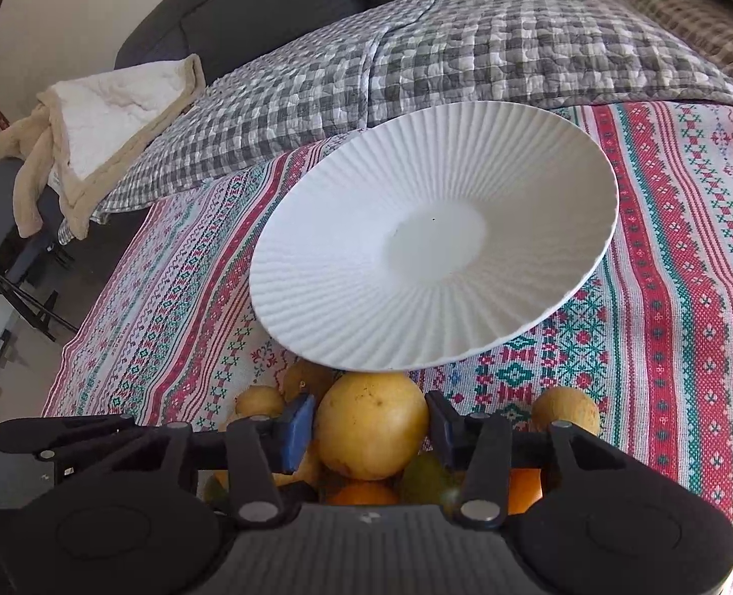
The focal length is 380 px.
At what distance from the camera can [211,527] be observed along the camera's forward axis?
4.7cm

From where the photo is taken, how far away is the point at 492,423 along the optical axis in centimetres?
9.2

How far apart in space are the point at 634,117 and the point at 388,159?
0.183m

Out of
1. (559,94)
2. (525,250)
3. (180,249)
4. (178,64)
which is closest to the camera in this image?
(525,250)

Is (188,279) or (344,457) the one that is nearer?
(344,457)

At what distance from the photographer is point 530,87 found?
0.834ft

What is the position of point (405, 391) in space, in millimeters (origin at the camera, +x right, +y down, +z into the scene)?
(13, 32, 125)

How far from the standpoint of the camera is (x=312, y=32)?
681 mm

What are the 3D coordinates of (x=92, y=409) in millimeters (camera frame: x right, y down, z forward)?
(-273, 108, 289)

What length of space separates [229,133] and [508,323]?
439 millimetres

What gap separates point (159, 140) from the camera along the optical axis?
0.700 metres

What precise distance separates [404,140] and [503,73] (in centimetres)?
11.9

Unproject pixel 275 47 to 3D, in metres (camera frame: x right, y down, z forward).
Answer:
(-0.230, -0.637, 0.780)

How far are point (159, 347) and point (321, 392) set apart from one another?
0.195 metres

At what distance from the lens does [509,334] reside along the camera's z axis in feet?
0.411

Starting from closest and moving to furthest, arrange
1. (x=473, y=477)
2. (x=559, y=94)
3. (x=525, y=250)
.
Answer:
(x=473, y=477)
(x=525, y=250)
(x=559, y=94)

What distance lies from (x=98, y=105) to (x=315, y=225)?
129.6 cm

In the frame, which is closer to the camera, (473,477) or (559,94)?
(473,477)

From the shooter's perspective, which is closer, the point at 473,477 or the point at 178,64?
the point at 473,477

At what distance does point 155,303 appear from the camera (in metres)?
0.340

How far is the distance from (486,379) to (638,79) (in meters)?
0.263

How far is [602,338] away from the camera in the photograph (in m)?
0.146

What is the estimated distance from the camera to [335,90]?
0.352 metres
